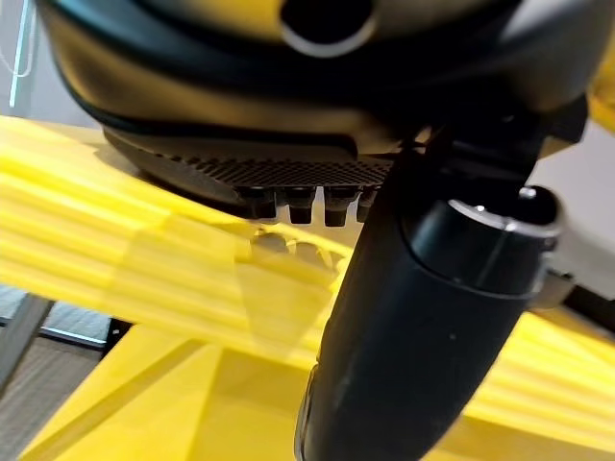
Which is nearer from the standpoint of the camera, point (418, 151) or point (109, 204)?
point (418, 151)

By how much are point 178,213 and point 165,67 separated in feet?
0.39

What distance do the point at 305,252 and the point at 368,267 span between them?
0.09 meters

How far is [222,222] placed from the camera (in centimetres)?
16.3

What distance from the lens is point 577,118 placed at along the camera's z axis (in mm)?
62

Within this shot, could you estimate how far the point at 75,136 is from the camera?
0.19 meters

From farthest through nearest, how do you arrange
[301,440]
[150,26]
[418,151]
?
[301,440]
[418,151]
[150,26]

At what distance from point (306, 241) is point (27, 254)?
137mm

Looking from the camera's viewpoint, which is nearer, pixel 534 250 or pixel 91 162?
pixel 534 250

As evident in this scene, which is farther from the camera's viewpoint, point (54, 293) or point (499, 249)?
point (54, 293)

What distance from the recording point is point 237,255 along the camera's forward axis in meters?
0.16

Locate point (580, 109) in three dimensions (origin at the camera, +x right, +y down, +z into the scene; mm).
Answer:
(55, -29, 61)

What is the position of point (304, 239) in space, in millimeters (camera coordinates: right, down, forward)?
(-9, -2, 164)

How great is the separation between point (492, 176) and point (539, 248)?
18 millimetres

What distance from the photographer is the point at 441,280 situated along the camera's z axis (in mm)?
65

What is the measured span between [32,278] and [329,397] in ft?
0.51

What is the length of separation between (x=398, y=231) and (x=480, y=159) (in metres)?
0.02

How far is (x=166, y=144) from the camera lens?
0.06 meters

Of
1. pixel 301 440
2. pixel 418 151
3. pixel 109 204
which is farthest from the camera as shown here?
pixel 109 204

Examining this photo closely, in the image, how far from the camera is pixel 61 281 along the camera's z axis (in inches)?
5.64

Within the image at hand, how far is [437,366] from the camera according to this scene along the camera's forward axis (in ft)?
0.24

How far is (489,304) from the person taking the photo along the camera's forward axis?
6.5 cm

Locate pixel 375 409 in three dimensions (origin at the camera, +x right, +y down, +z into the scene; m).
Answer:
(0.016, 0.047, 0.083)
